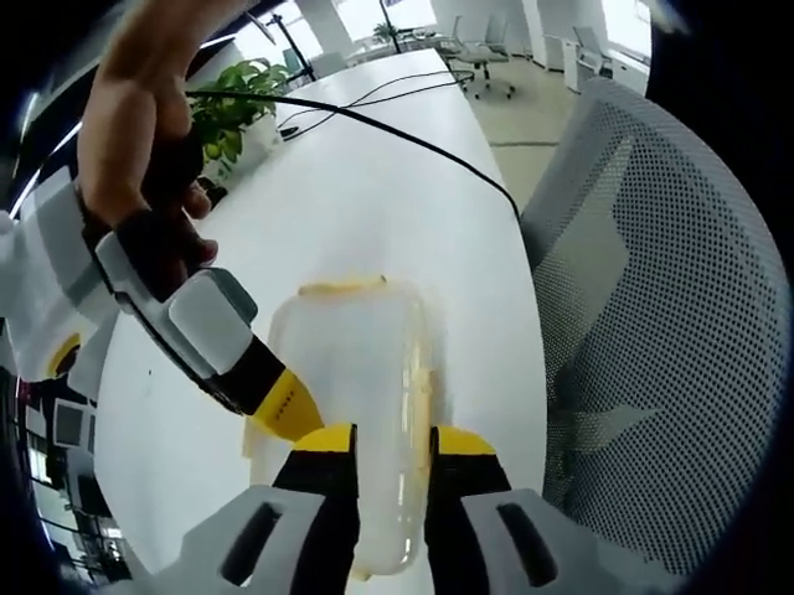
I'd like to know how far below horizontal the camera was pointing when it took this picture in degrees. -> 56
